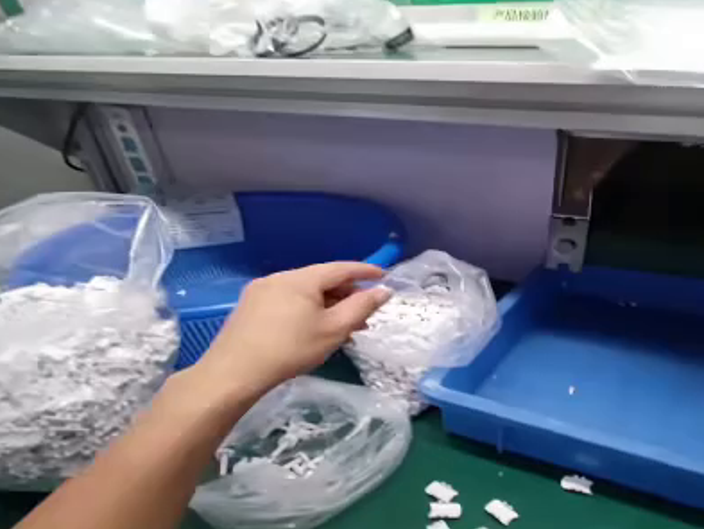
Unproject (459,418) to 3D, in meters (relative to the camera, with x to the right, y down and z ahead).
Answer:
(0.092, 0.173, 0.469)

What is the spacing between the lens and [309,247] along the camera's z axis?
2.554 feet

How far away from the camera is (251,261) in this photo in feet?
2.722

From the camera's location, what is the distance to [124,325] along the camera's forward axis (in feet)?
1.546

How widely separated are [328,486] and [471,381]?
0.599 ft

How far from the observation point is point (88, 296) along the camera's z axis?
0.495m

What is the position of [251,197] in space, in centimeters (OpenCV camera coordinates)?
(-13.3, -12.4, 85.0)

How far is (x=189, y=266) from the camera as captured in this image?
834 millimetres

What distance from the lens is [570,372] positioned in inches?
21.53

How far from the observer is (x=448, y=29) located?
1.836 ft

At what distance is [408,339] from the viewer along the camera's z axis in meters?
0.526

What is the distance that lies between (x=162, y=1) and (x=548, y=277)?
1.824 feet

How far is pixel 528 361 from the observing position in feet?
1.868

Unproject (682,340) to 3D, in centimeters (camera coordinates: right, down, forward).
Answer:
(37.1, 11.4, 57.9)
